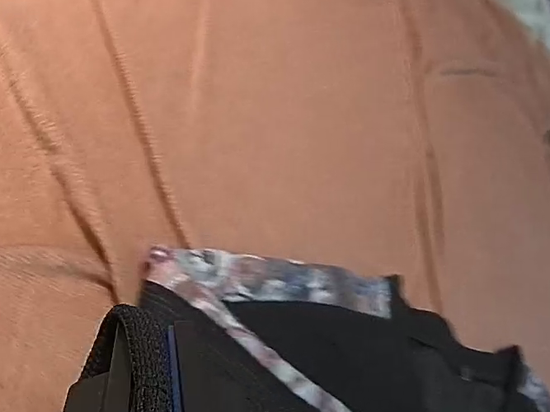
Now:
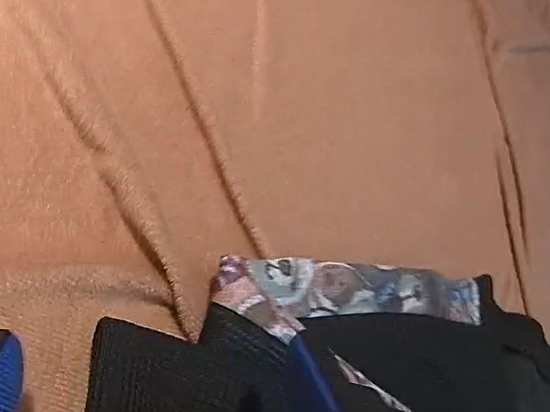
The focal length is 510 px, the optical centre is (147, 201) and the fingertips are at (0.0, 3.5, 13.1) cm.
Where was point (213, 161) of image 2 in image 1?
[149, 163]
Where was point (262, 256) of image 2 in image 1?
[187, 246]
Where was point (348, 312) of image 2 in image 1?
[261, 298]
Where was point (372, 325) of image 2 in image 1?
[283, 311]
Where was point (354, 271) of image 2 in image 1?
[267, 263]
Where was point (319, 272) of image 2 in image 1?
[236, 262]
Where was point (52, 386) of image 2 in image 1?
[7, 347]
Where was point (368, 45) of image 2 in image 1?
[300, 65]
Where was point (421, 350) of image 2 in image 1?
[330, 335]
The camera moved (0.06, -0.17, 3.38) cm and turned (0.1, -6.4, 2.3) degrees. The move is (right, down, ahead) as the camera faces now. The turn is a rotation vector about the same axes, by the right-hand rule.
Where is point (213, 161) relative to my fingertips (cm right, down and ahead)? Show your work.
Match in image 1: (149, 163)
Lens distortion: small
Corrected for the turn = (149, 163) rotated by (-0.1, 6.4, -2.3) degrees = (205, 162)
Shift in x = 205 - 213 = -8 px, too small to triangulate
Depth: about 21.3 cm
Right of the camera = (x - centre x) * depth / focal length = (213 - 147) * 21.3 / 510 = 2.8 cm
Down from the camera = (y - centre y) * depth / focal length = (161 - 201) * 21.3 / 510 = -1.7 cm
From the fingertips = (right, down, depth) - fingertips = (2.8, -1.7, 21.3) - (0.0, 3.5, 13.1) = (2.8, -5.2, 8.2) cm
Between the fingers? no
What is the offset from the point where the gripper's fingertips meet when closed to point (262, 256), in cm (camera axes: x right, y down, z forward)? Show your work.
Match in image 1: (187, 246)
Lens distortion: too large to triangulate
Depth: about 20.0 cm
Right of the camera = (x - centre x) * depth / focal length = (262 - 147) * 20.0 / 510 = 4.5 cm
Down from the camera = (y - centre y) * depth / focal length = (256 - 201) * 20.0 / 510 = 2.2 cm
From the fingertips = (right, down, depth) - fingertips = (4.5, 2.2, 20.0) - (0.0, 3.5, 13.1) = (4.5, -1.3, 6.9) cm
Between the fingers? no
